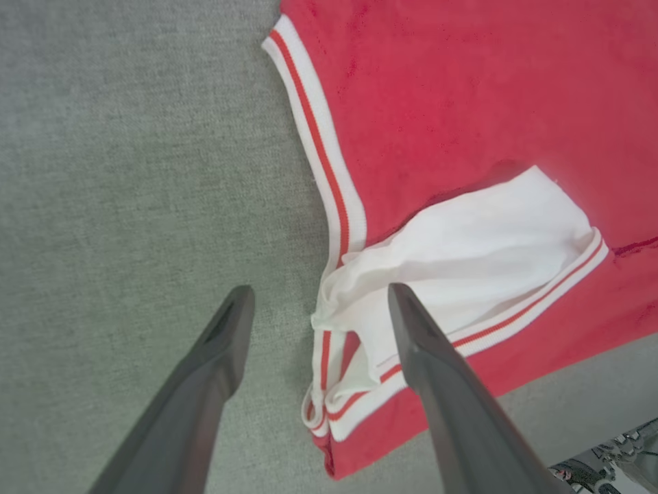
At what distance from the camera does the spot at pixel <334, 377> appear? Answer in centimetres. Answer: Approximately 15.9 cm.
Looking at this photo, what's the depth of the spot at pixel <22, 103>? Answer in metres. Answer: Estimated at 0.117 m.
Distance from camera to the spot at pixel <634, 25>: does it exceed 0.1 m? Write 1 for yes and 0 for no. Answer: 1
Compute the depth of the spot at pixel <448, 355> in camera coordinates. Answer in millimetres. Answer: I'd estimate 74 mm.
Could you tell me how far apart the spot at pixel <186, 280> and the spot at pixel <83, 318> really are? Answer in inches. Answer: approx 1.8 in
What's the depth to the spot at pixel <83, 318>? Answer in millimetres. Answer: Roughly 141 mm from the viewpoint.
